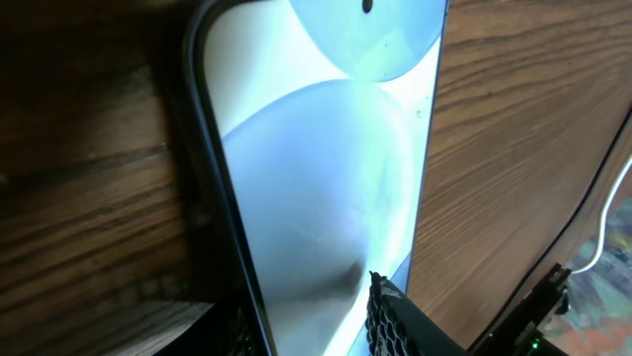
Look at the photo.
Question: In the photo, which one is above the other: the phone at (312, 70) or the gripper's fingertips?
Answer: The phone at (312, 70)

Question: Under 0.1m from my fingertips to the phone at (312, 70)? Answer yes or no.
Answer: Yes

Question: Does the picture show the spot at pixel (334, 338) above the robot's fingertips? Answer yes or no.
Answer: No

